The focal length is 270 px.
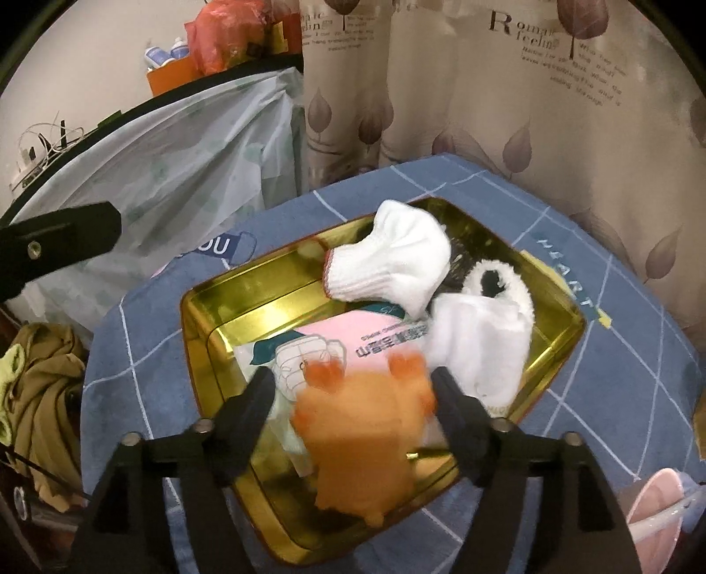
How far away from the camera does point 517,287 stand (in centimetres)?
15.9

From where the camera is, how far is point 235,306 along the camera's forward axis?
0.190 meters

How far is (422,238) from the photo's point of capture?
0.166 metres

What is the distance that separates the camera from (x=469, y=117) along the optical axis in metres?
0.355

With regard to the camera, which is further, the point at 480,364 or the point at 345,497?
the point at 480,364

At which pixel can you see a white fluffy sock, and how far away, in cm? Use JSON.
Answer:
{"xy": [481, 336], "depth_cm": 11.6}

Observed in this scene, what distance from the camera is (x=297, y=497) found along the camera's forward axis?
4.82 inches

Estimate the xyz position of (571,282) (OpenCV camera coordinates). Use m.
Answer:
(0.241, -0.018, 0.227)

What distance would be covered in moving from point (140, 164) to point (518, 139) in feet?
2.377

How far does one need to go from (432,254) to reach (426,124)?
404mm

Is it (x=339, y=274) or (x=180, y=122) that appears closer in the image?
(x=339, y=274)

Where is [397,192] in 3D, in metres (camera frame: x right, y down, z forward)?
(0.056, -0.131, 0.312)

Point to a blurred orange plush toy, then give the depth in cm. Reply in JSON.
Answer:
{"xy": [362, 442], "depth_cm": 8.5}

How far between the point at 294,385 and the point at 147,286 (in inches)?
8.28

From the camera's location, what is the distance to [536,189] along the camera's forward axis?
327 millimetres

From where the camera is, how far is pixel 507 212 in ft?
0.993

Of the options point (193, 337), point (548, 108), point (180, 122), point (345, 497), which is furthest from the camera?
point (180, 122)

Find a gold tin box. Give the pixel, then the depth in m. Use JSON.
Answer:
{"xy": [208, 327], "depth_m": 0.177}

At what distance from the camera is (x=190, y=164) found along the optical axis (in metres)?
0.481

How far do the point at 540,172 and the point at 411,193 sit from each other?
21.9 centimetres

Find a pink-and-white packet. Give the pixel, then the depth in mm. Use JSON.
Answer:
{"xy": [353, 340], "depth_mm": 156}

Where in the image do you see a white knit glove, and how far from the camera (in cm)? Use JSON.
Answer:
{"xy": [393, 261], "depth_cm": 16.5}
